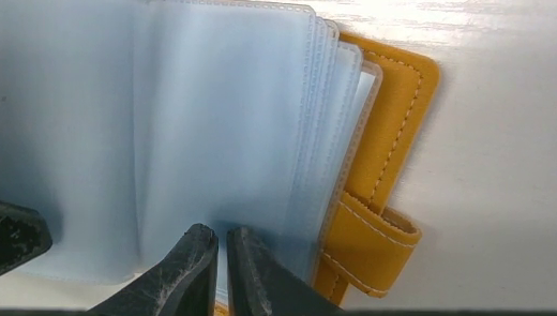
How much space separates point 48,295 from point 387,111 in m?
0.17

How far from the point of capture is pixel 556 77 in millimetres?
120

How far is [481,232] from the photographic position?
0.431ft

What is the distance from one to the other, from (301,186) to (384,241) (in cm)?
2.9

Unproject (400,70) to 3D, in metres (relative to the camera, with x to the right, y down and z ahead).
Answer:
(0.033, -0.024, 0.131)

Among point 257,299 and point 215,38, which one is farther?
point 215,38

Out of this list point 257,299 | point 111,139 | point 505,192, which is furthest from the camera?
point 111,139

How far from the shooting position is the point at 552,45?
0.12m

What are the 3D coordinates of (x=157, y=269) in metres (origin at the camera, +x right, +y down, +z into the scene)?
(-0.027, 0.025, 0.101)

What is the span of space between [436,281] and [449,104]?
51 mm

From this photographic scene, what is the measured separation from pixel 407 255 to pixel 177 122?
0.261 feet

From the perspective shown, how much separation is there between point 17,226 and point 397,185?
11.5 cm

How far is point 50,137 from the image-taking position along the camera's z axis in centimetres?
14.8

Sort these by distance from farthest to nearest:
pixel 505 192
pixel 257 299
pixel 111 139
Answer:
pixel 111 139 > pixel 505 192 > pixel 257 299

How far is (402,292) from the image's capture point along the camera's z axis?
0.465 feet

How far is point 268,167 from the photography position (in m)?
0.14

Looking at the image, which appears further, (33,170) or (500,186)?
(33,170)

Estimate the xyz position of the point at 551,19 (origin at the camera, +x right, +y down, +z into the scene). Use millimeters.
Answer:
(65, -33, 119)

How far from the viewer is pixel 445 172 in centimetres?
13.2

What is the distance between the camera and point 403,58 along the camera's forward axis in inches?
5.13

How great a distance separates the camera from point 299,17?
0.431ft

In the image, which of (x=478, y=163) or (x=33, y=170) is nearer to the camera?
(x=478, y=163)

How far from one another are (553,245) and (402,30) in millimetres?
69
